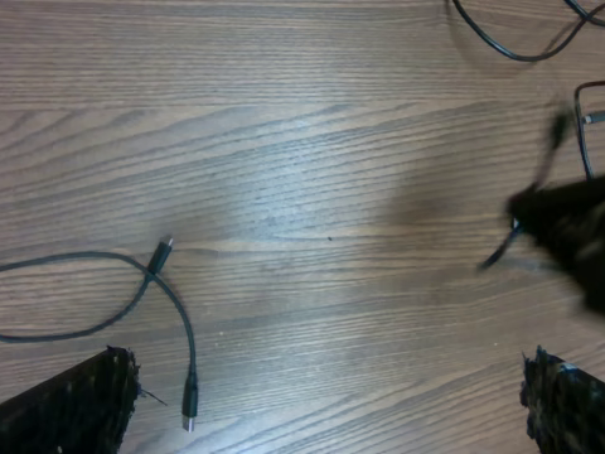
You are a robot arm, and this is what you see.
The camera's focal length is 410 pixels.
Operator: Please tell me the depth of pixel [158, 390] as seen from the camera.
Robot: Depth: 14.5 inches.
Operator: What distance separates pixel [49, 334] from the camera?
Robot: Depth: 14.0 inches.
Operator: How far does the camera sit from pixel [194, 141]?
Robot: The depth is 14.7 inches.
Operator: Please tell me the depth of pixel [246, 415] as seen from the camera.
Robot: Depth: 15.0 inches.
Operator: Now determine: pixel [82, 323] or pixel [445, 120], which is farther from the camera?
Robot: Probably pixel [445, 120].
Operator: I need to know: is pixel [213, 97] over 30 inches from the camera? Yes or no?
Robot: no
